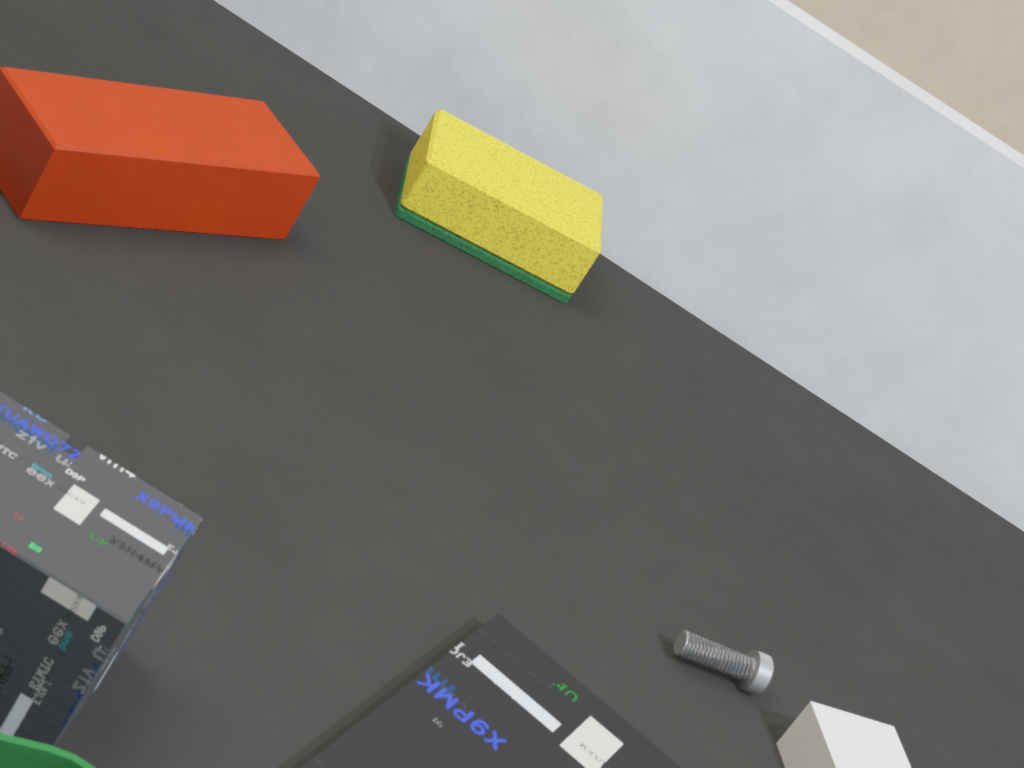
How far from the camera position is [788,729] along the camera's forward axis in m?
1.01

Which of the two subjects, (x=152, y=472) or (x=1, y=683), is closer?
(x=1, y=683)

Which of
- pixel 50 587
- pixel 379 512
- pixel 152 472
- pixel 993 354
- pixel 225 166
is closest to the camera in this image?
pixel 50 587

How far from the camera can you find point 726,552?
3.690 ft

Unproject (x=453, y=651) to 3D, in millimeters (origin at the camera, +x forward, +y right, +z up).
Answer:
(923, -23, -106)

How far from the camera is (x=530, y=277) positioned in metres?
1.24

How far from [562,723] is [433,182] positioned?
14.92 inches

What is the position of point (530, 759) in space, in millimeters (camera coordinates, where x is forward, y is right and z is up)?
(894, 7, -144)

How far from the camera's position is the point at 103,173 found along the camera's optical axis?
3.406 feet

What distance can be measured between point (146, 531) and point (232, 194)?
0.34m

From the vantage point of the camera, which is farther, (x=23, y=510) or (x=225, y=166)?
(x=225, y=166)

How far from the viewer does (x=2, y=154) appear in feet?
3.41

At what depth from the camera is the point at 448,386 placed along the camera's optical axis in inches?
43.76

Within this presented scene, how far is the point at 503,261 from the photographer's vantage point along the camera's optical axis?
4.044 feet

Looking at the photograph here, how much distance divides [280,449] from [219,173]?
0.16 m

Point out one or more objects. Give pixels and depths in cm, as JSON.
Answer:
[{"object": "block", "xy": [147, 157], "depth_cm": 104.7}, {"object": "bolt", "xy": [727, 661], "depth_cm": 102.3}]

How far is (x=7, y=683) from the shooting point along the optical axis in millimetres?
767

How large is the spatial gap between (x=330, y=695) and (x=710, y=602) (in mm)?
256
